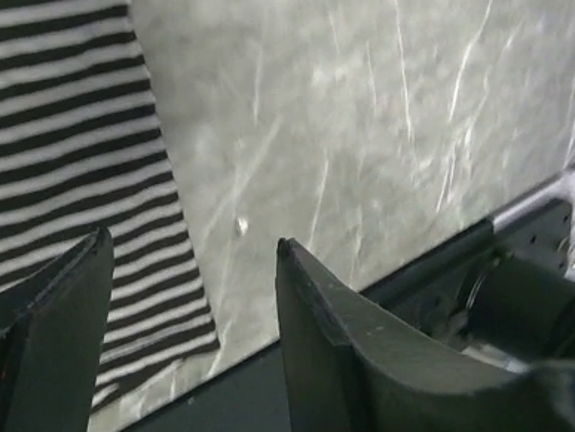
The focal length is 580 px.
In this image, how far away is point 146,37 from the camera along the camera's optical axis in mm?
217

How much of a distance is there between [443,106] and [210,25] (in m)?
0.161

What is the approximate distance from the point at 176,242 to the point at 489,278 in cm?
22.4

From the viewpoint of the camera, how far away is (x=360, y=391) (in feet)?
0.225

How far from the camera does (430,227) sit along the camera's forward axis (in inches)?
14.45

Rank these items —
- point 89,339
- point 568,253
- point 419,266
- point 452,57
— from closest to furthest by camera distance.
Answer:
point 89,339 < point 452,57 < point 419,266 < point 568,253

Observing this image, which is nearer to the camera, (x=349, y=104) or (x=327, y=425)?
(x=327, y=425)

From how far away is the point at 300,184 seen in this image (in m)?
0.290

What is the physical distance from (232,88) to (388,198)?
126 millimetres

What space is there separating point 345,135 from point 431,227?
102 millimetres

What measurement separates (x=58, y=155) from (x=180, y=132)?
0.052m

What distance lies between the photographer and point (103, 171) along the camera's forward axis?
8.75 inches

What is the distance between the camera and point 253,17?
0.244m

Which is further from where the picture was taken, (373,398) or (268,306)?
(268,306)

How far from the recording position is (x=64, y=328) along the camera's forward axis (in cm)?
10.2

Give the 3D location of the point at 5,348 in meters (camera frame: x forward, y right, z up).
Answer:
(0.076, -0.038, -0.018)

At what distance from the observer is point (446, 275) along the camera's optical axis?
0.376 metres

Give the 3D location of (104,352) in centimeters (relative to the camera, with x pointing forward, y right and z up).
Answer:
(24.9, -8.0, -6.0)

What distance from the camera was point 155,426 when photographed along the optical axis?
27.8cm

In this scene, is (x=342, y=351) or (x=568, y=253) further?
(x=568, y=253)

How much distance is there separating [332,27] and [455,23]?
0.090 metres

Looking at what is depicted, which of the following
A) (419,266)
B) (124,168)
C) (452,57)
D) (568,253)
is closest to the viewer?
(124,168)

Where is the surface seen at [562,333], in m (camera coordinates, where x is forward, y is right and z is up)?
(0.352, 0.154, -0.066)
